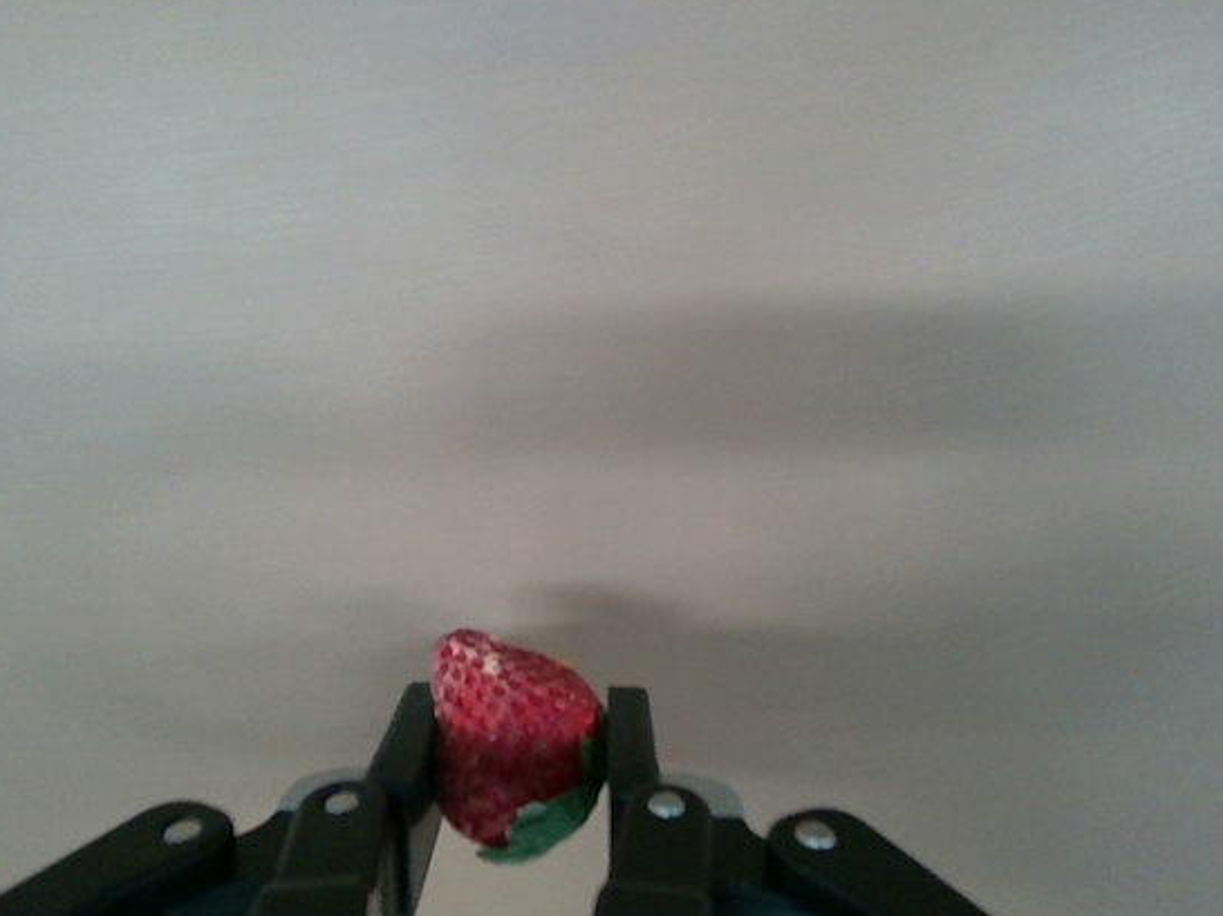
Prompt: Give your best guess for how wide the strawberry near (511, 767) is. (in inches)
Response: about 1.1 inches

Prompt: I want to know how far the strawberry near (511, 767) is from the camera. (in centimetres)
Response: about 13.6 centimetres

